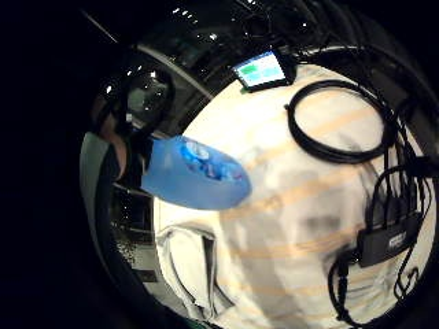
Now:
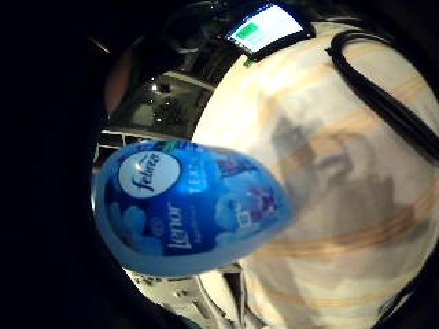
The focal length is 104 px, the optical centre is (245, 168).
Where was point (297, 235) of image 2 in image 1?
[252, 197]
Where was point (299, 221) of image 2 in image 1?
[254, 190]
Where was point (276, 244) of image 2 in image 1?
[241, 206]
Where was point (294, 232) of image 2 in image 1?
[251, 196]
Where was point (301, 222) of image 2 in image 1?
[254, 190]
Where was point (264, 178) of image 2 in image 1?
[238, 166]
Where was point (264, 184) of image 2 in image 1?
[237, 168]
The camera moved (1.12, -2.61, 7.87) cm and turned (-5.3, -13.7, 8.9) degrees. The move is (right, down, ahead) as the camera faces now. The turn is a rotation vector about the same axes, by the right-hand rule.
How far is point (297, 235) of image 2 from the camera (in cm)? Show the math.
Match in image 1: (252, 197)
Lens distortion: too large to triangulate
Depth by eye ≈ 6.5 cm
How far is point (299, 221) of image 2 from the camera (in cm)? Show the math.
Match in image 1: (254, 190)
Lens distortion: too large to triangulate
Depth by eye ≈ 6.6 cm
